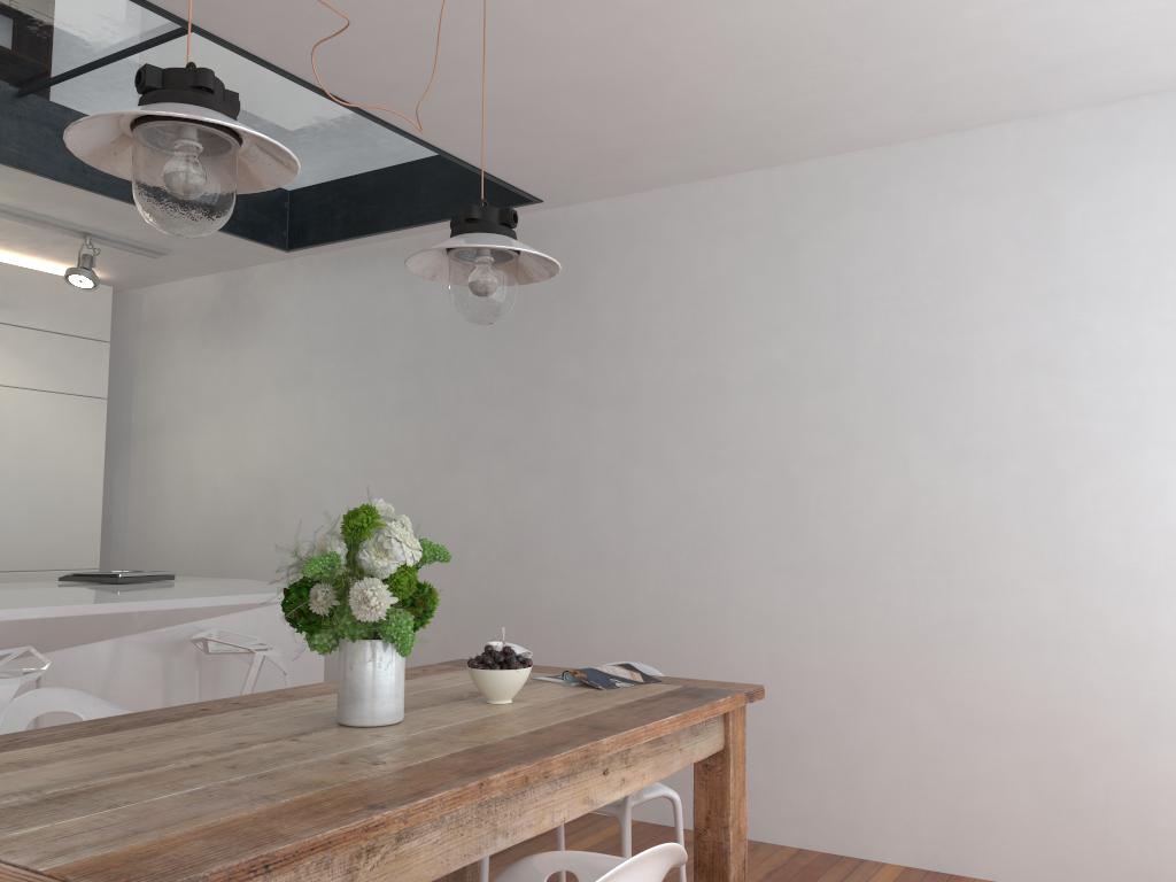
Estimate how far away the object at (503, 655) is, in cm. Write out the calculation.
Edge pixels: (467, 661), (532, 661)
Physical size ≈ 14.6 cm
Apparent size = 532 − 467 = 65 px
Focal length ≈ 1020 px
Depth = focal length × physical size ÷ apparent size = 1020 × 14.6 ÷ 65 = 229.1 cm
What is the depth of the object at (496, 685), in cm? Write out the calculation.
Edge pixels: (469, 673), (530, 672)
Physical size ≈ 13.6 cm
Apparent size = √((530 − 469)² + (673 − 672)²) = 61 px
Depth = focal length × physical size ÷ apparent size = 1020 × 13.6 ÷ 61 = 227.4 cm
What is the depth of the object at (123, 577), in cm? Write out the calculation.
Edge pixels: (58, 577), (175, 576)
Physical size ≈ 48.1 cm
Apparent size = √((175 − 58)² + (577 − 576)²) = 117 px
Depth = focal length × physical size ÷ apparent size = 1020 × 48.1 ÷ 117 = 419.3 cm
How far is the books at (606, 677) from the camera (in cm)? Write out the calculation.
Edge pixels: (536, 676), (660, 680)
Physical size ≈ 31.9 cm
Apparent size = √((660 − 536)² + (680 − 676)²) = 124 px
Depth = focal length × physical size ÷ apparent size = 1020 × 31.9 ÷ 124 = 262.4 cm
